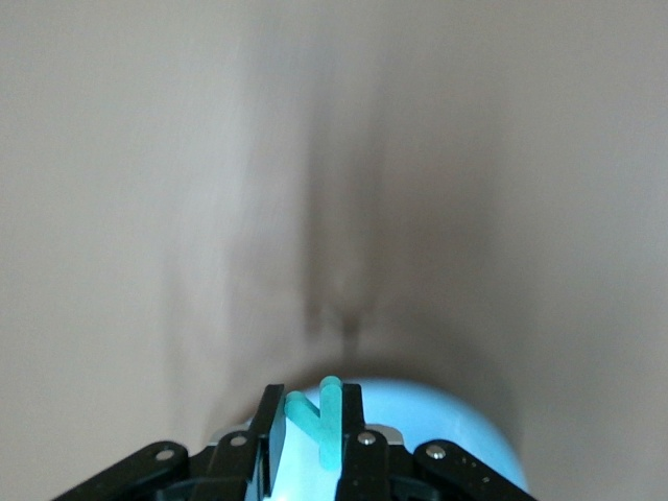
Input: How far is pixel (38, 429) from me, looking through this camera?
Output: Approximately 22.8 cm
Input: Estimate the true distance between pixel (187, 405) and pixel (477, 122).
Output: Approximately 22.4 cm
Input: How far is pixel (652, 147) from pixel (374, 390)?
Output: Approximately 20.4 cm
